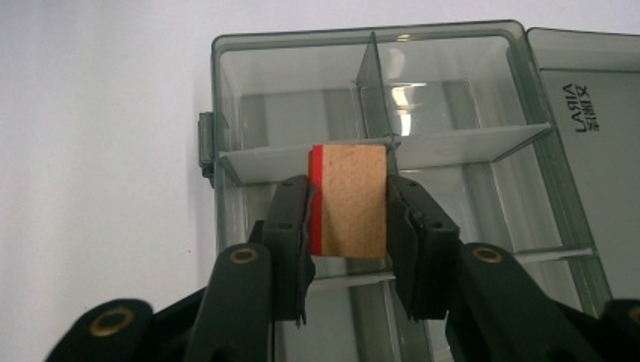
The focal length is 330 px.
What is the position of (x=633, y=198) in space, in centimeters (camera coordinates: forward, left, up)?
(15.7, -15.1, -0.8)

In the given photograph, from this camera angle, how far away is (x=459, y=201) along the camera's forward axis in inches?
6.27

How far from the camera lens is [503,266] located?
63mm

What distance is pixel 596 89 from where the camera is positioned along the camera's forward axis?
163 millimetres

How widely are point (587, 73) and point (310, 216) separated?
0.168 meters

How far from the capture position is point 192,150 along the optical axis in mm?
159

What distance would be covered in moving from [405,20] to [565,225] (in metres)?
0.133

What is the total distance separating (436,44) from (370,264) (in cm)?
10.1

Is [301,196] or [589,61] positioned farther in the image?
[589,61]

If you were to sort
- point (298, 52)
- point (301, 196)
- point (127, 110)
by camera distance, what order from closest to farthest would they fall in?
point (301, 196) → point (298, 52) → point (127, 110)

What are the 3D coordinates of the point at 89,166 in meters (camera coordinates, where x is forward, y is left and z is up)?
(0.153, 0.108, 0.007)

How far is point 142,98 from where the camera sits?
0.164m

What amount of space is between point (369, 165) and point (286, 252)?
0.111 ft

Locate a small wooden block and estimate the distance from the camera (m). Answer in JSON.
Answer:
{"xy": [347, 201], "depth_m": 0.087}

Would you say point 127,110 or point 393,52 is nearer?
point 393,52

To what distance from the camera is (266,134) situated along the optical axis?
162 millimetres

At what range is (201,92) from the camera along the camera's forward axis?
0.167 metres

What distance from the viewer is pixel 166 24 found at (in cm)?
17.6
